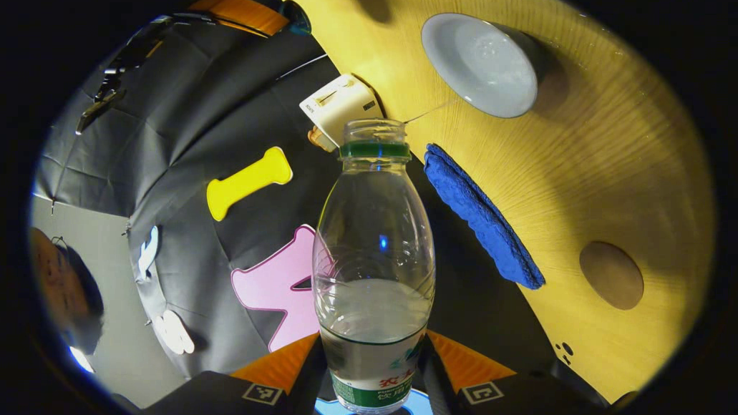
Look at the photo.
Q1. depth check: pixel <199, 290> beyond pixel <432, 370>? (Y/N)
A1. Y

Q2. depth check: pixel <207, 155> beyond pixel <331, 303>? (Y/N)
A2. Y

Q3. depth check: pixel <447, 327> beyond pixel <549, 267>? (Y/N)
A3. Y

Q4. How far away from the viewer does pixel <396, 396> sit in mm? Digits only.
A4. 94

Q5. Between pixel <549, 267> and pixel <396, 396>, how far is it in mm? Digits only.
A5. 288

